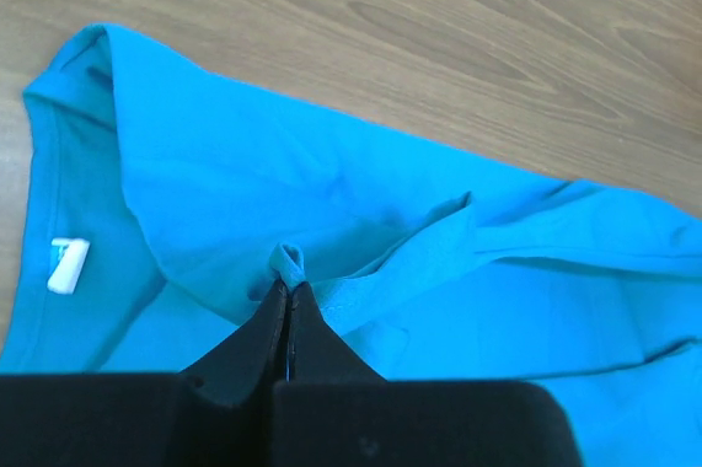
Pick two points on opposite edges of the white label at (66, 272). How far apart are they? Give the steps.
Real size ≈ 2.7 cm
Endpoints: (65, 294), (70, 238)
Size in pixels = sqrt((70 - 65)^2 + (294 - 238)^2) = 56 px
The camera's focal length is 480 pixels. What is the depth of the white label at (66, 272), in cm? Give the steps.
Depth = focal length * real size / size in pixels = 480 * 2.7 / 56 = 23.1 cm
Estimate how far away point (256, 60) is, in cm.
27.2
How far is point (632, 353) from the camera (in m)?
0.408
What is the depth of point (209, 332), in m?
0.253
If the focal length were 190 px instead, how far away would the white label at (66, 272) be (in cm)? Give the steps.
Depth = focal length * real size / size in pixels = 190 * 2.7 / 56 = 9.2 cm
